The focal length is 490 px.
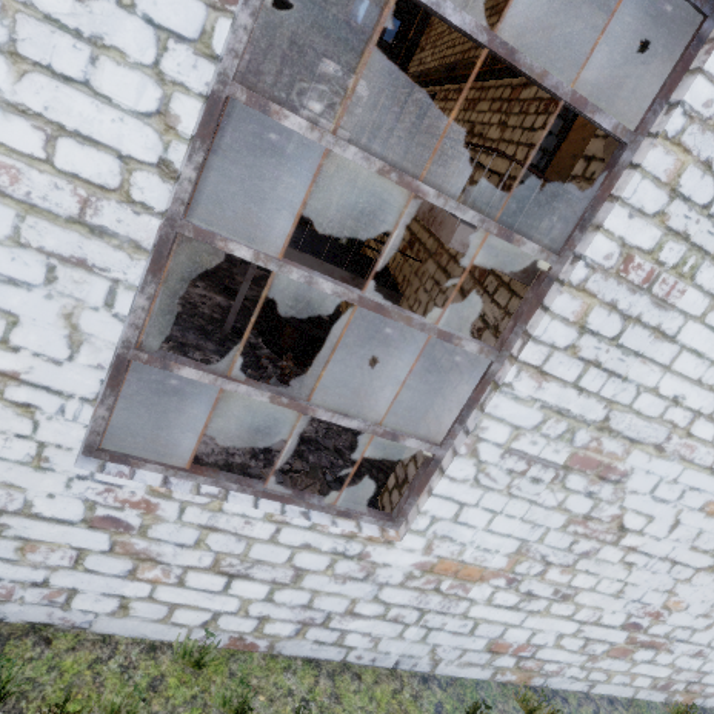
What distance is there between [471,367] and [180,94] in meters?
4.57

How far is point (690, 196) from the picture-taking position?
3.56m

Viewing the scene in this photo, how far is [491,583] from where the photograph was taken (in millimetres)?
5408

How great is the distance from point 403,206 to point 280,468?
746cm

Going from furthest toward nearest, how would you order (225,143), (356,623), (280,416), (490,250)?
(225,143)
(280,416)
(356,623)
(490,250)

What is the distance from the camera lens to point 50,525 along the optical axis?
4.37 meters

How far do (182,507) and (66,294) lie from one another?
1.97 metres

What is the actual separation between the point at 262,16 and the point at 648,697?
71.6ft

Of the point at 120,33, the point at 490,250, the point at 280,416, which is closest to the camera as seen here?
the point at 120,33

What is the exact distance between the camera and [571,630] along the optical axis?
600 centimetres

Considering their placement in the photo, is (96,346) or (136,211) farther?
(96,346)

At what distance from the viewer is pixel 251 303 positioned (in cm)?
1193

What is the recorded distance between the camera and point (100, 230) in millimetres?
3317

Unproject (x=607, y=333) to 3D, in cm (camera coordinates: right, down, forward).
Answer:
(219, -21, 407)

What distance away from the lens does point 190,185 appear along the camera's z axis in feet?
11.1

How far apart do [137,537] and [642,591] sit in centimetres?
564

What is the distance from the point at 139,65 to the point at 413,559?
15.4 ft

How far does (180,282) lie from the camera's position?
11240 millimetres

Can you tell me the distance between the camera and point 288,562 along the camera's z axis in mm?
4882

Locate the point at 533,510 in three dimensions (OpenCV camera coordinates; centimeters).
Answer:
(182, 155, 496)

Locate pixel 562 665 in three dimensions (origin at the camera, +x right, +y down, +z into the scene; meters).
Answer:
(2.67, 3.93, 6.32)

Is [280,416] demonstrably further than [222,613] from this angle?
Yes
